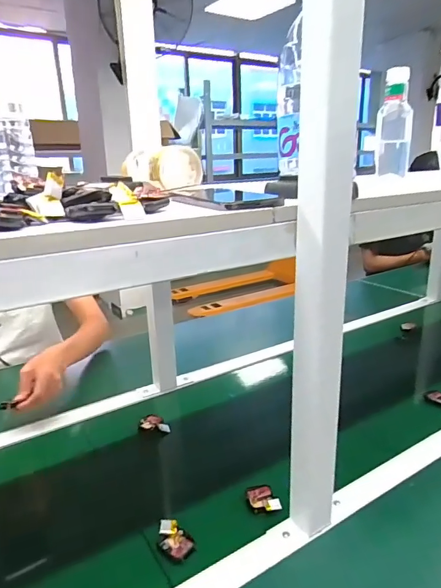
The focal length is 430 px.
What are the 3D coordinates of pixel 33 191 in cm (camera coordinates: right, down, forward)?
(-16.4, -9.0, 37.7)

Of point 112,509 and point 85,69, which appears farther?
point 85,69

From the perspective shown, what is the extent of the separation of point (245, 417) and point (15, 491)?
688 millimetres

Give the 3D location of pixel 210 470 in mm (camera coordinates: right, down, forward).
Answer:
(-23, 397, 968)

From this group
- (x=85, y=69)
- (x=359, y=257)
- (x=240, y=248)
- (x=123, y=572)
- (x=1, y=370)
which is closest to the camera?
(x=240, y=248)

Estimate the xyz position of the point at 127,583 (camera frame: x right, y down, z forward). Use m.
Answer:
(-0.111, 0.345, 0.512)

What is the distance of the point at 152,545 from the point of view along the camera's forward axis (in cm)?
53.9

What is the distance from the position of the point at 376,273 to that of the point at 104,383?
122.5cm

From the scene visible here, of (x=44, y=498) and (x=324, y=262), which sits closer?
(x=324, y=262)

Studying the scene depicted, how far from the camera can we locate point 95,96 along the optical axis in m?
2.493

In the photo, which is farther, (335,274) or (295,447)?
(295,447)

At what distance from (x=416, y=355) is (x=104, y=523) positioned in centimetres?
107.7

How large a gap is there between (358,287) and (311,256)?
1.300 m

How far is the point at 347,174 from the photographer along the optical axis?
42.6 centimetres

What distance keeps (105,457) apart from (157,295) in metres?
0.643

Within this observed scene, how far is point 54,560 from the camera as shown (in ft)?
3.676

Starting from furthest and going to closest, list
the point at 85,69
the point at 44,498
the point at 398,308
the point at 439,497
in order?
the point at 85,69 > the point at 398,308 > the point at 44,498 > the point at 439,497

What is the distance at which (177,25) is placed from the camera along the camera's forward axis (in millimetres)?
2373

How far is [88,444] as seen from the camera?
87.6cm

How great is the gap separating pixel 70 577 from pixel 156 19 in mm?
2611

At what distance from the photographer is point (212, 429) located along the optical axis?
955mm

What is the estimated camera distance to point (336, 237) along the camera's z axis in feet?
1.448

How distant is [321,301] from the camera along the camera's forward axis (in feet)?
1.481
